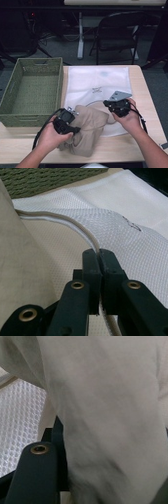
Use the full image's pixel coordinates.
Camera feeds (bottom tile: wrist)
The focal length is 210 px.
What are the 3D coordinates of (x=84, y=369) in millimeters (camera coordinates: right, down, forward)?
(0, -16, 67)

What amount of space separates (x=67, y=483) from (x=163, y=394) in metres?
0.057

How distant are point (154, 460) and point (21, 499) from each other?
42mm

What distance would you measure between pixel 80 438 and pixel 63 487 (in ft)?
0.081

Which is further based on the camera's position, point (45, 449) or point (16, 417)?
point (16, 417)

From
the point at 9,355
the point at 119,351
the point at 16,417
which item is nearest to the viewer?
the point at 119,351

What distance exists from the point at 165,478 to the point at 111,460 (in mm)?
20

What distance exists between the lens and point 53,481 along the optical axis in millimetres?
62

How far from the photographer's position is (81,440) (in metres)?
0.069

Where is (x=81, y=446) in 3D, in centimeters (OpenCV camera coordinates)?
(-0.1, 0.9, 7.0)

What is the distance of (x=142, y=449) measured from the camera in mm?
68

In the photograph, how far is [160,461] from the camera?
6.9 cm

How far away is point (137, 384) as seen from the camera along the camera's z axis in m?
0.066

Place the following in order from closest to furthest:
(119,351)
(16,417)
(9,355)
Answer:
1. (119,351)
2. (9,355)
3. (16,417)

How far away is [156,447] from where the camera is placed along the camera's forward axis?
0.069m

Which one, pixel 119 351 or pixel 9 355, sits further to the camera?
pixel 9 355

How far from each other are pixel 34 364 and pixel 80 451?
3.8cm

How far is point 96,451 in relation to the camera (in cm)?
6.8

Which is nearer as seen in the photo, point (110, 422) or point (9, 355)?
point (110, 422)

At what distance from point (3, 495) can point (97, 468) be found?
0.034 meters

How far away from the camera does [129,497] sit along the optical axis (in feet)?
0.219

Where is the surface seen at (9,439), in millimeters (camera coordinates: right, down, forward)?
(-60, 16, 171)

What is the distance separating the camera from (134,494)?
0.067 m
